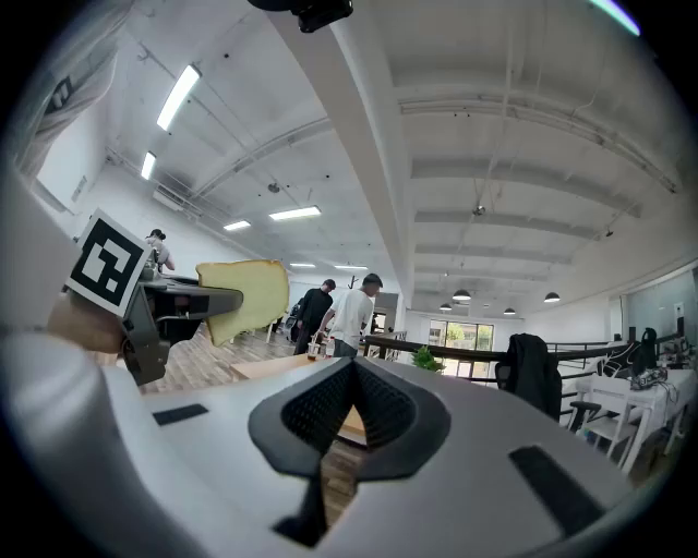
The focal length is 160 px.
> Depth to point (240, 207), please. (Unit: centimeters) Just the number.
437
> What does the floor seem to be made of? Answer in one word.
Wood
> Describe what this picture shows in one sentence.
A wide fisheye view from a gripper shows another gripper holding a slice of bread in a large white room, with a few people standing in the background.
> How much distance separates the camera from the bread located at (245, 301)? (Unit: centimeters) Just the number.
20
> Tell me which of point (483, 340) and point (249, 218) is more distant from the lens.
point (483, 340)
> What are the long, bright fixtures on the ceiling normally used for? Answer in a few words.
Lighting the room
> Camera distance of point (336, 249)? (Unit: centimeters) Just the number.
650
